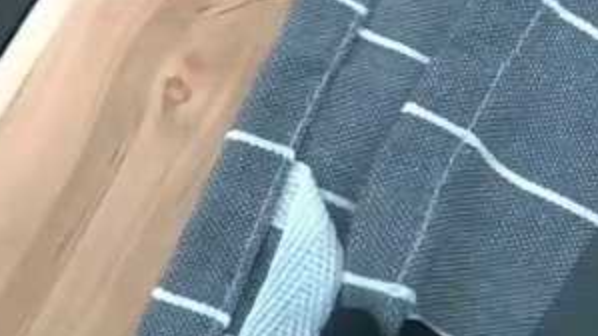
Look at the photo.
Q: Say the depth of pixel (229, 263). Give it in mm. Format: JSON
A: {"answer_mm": 112}
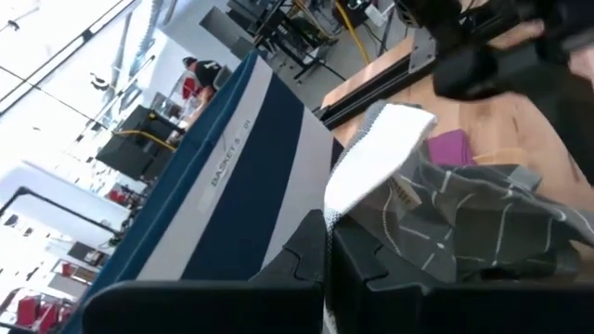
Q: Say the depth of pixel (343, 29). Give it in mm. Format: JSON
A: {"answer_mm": 3848}
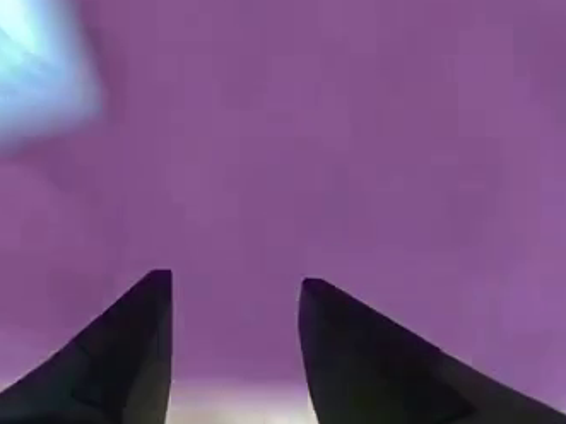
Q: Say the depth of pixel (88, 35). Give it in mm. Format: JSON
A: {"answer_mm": 114}
